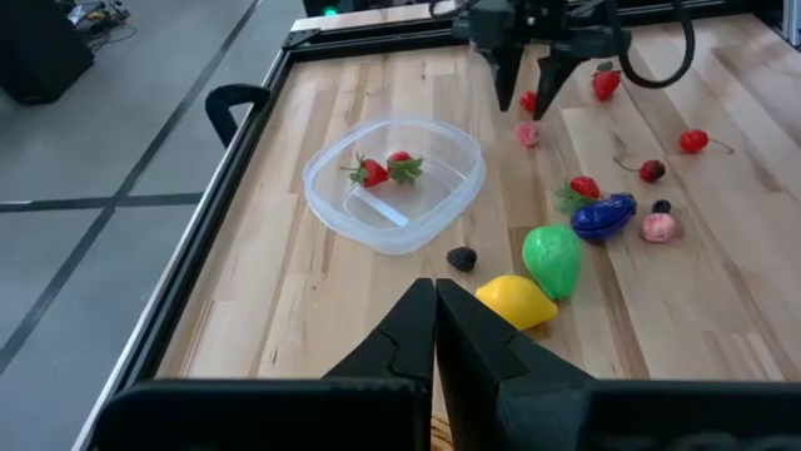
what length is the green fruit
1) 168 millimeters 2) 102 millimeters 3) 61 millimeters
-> 3)
